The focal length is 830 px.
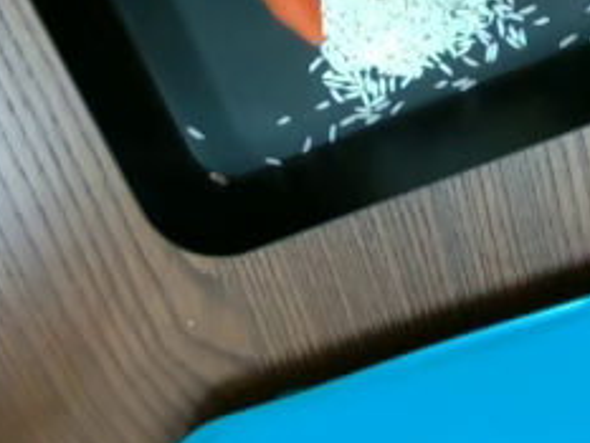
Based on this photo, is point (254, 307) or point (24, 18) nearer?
point (24, 18)

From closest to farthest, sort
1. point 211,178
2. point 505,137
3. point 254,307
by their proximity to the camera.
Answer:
point 505,137, point 211,178, point 254,307

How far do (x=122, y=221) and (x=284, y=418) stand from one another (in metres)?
0.104

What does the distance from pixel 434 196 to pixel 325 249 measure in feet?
0.148

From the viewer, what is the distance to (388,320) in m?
0.321

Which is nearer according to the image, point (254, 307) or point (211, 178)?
point (211, 178)

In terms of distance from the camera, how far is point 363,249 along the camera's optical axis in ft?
1.012

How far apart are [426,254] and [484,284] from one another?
0.026 meters

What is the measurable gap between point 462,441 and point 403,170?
0.133 m

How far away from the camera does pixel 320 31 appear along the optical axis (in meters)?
0.259

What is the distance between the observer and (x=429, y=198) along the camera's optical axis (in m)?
0.299

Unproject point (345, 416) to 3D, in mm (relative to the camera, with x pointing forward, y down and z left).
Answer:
(338, 77, -21)

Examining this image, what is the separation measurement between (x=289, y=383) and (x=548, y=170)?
0.131 m

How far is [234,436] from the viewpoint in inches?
13.56

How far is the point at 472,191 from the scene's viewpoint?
297 mm

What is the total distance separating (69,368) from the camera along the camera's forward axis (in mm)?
336

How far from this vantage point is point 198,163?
0.291 metres

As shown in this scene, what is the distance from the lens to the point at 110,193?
302mm

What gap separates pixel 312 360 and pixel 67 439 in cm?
10.8

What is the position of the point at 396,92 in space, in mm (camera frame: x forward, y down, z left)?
(278, -44, -35)

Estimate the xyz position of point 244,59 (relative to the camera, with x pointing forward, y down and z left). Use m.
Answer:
(0.275, -0.055, 0.017)

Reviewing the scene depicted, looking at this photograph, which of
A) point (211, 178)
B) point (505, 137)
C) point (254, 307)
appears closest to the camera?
point (505, 137)
